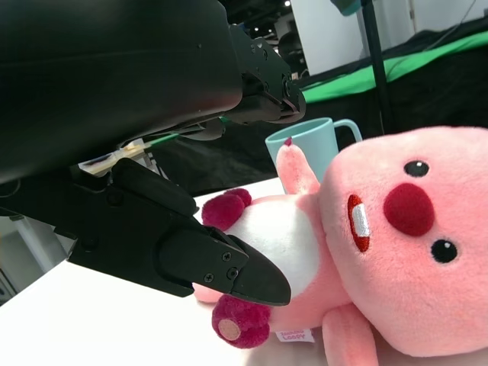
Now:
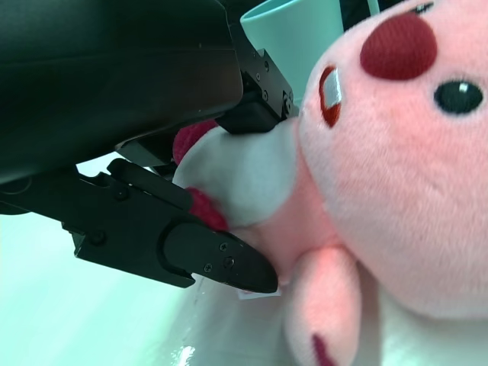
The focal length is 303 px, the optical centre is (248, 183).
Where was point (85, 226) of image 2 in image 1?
on the gripper
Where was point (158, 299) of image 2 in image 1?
[204, 348]
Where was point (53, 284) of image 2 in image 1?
[94, 346]
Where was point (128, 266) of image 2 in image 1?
on the gripper
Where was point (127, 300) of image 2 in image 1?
[175, 351]
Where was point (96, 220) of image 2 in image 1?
on the gripper
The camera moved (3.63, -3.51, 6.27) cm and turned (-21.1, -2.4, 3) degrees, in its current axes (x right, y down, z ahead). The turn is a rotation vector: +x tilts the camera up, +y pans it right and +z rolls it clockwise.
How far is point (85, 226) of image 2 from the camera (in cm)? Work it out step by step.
Match in image 1: it moves with the camera, so can't triangulate
Estimated depth ≈ 7.7 cm
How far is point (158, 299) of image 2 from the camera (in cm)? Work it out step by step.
Match in image 1: (204, 348)
Lens distortion: small
Without the rotation = (204, 348) rotated by (21.1, 2.4, -3) degrees = (226, 224)
Shift in y = 224 - 299 = -75 px
Pixels from centre = 224 - 183 = 41 px
Depth = (focal length · move down - pixels from centre · move ahead) / shift = (303 · (-3.51) - 41 · 6.27) / (-75) = (-1063.53 - 257.07) / (-75) = -1320.6 / (-75) = 17.6 cm
